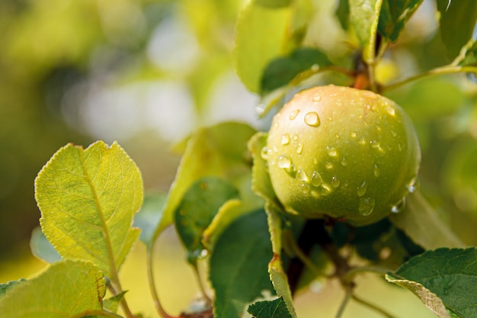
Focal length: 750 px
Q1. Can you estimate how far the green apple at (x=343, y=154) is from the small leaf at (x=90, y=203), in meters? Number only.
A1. 0.11

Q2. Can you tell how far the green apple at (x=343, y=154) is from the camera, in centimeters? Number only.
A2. 32

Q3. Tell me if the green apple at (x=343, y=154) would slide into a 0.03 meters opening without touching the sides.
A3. No

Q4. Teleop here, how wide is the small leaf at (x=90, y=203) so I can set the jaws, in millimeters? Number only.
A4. 44

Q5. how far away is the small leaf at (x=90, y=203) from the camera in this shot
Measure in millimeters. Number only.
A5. 322

